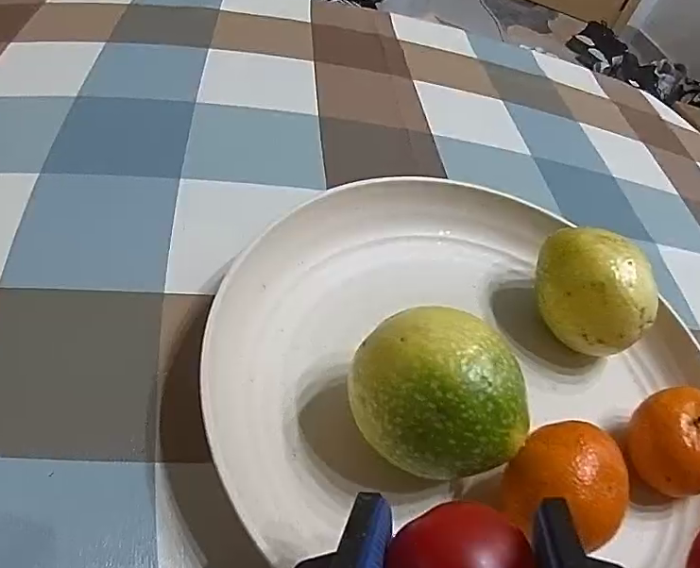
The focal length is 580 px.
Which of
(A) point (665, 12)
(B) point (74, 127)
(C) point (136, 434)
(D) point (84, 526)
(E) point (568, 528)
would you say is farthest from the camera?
(A) point (665, 12)

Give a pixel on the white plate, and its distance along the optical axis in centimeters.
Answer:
(280, 338), 18.9 centimeters

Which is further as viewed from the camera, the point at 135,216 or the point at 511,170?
the point at 511,170

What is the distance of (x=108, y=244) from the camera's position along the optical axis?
0.689 feet

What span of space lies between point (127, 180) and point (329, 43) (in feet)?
0.631

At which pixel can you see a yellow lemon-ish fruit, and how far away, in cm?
(596, 291), 19.5 cm

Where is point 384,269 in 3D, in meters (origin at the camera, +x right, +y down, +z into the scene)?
(0.013, -0.006, 0.222)

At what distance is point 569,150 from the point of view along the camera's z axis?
1.174ft

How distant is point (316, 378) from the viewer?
186 millimetres

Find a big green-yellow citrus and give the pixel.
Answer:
[437,406]

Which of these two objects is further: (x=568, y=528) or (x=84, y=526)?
(x=84, y=526)

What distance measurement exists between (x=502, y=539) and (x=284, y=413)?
8.7cm

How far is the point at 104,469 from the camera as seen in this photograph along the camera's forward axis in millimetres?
153

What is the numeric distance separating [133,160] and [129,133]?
2.2cm

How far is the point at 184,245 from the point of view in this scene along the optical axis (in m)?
0.218

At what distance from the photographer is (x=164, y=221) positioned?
224mm

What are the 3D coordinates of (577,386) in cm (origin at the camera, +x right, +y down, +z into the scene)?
(8.9, 3.9, 21.2)

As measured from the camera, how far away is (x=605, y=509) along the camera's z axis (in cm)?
14.2

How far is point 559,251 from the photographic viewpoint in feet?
0.683

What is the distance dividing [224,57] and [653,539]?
0.329 metres

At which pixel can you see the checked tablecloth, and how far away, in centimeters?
(6, 243), 19.8 centimeters
